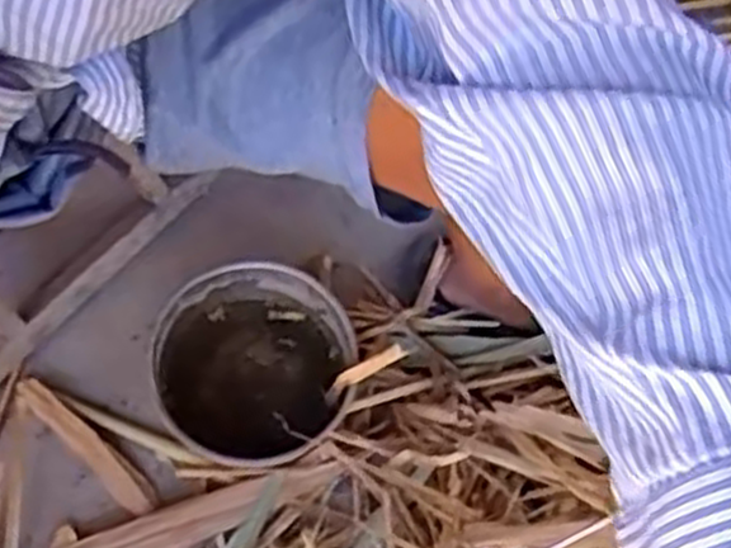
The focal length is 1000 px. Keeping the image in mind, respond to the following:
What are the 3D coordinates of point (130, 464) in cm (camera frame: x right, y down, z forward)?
(-18.9, 15.4, 80.0)

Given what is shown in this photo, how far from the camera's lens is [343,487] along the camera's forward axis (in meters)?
0.805

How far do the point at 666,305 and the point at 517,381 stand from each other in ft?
1.654

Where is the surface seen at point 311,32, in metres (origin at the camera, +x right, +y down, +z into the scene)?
(-0.025, -0.114, 0.470)

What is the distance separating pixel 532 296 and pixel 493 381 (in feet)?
1.548

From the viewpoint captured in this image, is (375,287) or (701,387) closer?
(701,387)

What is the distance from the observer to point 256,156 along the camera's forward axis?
0.548 m

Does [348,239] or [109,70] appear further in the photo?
[348,239]

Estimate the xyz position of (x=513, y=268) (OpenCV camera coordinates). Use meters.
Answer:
(0.054, -0.002, 0.367)

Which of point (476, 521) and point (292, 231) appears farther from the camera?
point (292, 231)

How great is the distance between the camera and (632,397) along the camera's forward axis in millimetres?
336

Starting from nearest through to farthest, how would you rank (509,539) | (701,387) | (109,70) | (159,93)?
(701,387), (109,70), (159,93), (509,539)

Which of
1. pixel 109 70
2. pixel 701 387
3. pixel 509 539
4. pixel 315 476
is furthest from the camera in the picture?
pixel 315 476

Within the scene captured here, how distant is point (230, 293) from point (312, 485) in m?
0.171

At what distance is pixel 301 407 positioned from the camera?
32.10 inches

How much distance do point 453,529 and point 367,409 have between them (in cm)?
14.3

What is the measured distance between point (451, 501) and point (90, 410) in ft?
0.993

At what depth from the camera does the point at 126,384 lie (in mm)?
838

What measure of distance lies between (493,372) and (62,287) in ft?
1.208

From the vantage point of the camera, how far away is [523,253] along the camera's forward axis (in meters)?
0.362

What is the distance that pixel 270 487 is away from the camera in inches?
30.96

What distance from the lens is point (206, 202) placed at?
91.1cm

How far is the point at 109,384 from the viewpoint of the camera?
0.835m
